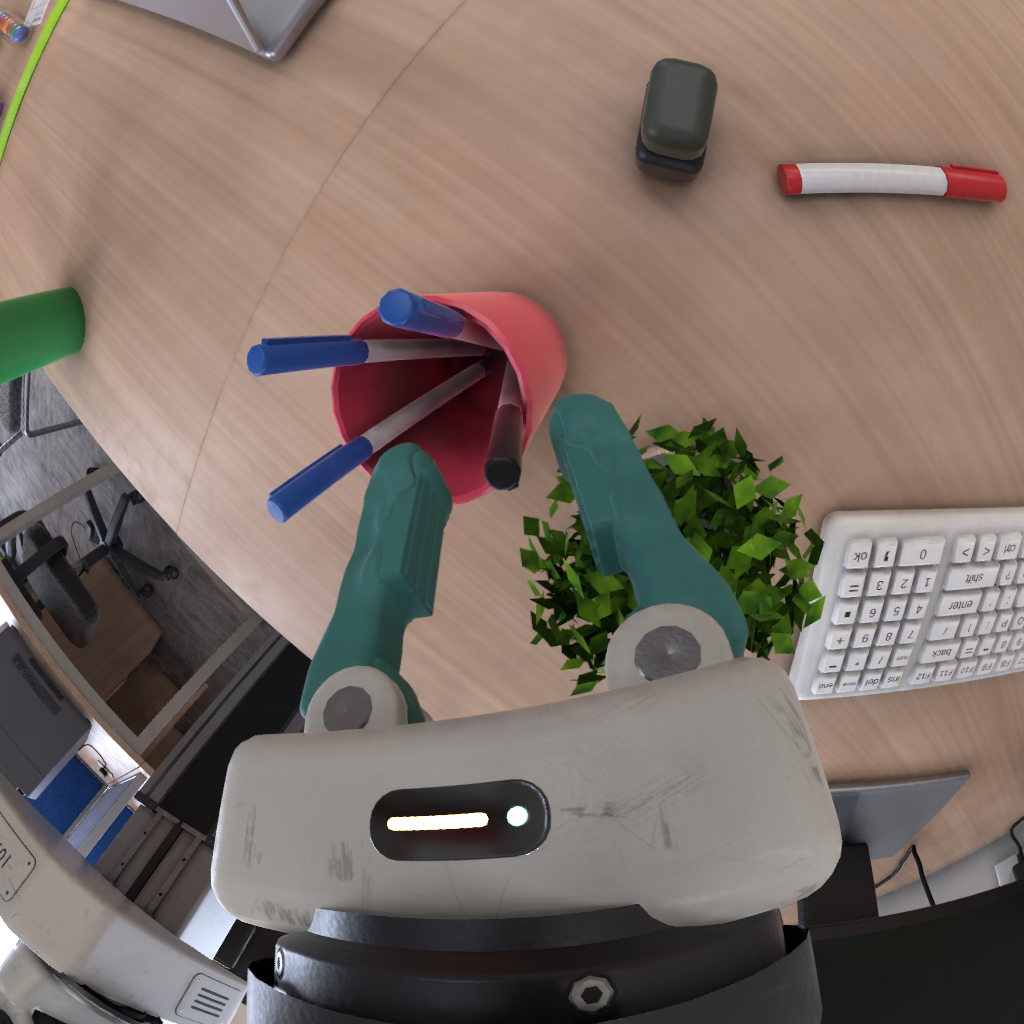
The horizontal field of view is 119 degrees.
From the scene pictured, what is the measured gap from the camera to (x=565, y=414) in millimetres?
106

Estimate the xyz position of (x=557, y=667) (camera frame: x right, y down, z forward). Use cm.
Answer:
(3.2, 11.0, 33.4)

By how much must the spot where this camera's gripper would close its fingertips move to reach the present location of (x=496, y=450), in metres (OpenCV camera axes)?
(0.000, -0.001, -0.007)

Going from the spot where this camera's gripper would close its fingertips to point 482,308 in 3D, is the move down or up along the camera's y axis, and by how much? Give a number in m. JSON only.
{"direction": "up", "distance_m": 0.052}

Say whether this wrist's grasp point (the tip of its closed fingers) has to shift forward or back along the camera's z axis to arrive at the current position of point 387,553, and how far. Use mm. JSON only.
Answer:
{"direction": "back", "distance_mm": 26}

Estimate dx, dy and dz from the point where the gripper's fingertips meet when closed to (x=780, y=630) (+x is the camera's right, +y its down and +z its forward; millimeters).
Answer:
(101, 57, 35)

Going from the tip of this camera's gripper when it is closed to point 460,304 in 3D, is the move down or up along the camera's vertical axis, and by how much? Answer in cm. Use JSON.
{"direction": "up", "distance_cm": 5.0}

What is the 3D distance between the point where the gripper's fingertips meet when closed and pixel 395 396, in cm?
10.1

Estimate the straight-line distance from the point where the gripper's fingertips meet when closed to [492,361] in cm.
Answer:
13.6

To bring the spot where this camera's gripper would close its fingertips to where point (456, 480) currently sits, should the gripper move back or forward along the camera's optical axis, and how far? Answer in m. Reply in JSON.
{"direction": "forward", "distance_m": 0.063}

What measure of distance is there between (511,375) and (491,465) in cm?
8.8

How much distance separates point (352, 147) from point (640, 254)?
0.166 meters

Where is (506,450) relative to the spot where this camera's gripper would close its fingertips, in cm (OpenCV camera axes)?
(0.2, -0.1, -0.7)

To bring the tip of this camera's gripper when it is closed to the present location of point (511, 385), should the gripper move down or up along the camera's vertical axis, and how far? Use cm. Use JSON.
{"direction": "up", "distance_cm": 3.2}

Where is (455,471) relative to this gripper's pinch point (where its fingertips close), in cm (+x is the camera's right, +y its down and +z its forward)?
(-1.9, -0.2, 7.1)

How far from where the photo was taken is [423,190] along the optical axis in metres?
0.212

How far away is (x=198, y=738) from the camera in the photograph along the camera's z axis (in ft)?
1.927

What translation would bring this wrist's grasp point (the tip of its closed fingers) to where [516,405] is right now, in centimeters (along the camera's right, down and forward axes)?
(0.5, -2.0, 3.1)

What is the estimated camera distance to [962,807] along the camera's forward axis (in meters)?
0.318
